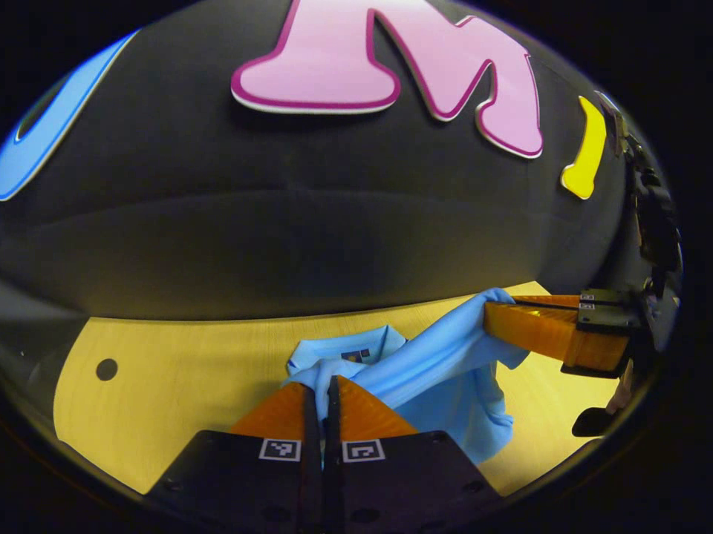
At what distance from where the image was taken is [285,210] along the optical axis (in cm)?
18.7

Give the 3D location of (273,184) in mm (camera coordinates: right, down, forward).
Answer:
(-62, -72, 166)

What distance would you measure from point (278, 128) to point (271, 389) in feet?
1.030

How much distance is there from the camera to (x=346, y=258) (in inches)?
10.06

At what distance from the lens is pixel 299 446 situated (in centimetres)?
5.6

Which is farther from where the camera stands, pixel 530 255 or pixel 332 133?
pixel 530 255

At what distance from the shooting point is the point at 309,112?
12.9 centimetres

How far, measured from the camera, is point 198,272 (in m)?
0.211

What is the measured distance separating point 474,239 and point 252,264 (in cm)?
27.1

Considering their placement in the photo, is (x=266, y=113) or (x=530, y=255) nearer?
(x=266, y=113)

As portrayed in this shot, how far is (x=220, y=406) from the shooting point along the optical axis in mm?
211

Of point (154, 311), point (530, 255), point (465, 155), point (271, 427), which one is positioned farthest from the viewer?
point (530, 255)

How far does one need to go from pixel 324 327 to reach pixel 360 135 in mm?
302

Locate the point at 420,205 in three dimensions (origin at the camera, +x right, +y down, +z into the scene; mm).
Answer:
(64, -69, 224)

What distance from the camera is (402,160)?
182 mm

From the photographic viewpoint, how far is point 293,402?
0.309ft

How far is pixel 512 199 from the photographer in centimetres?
25.5

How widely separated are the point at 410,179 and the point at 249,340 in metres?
0.314

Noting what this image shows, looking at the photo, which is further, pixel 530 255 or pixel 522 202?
pixel 530 255

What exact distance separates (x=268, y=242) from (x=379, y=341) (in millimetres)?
244

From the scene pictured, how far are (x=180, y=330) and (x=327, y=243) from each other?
293 mm

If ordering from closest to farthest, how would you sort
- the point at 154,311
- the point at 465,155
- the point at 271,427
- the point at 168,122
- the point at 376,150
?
the point at 271,427 < the point at 168,122 < the point at 376,150 < the point at 465,155 < the point at 154,311

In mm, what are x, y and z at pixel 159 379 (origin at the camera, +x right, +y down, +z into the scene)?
(-266, 178, 210)
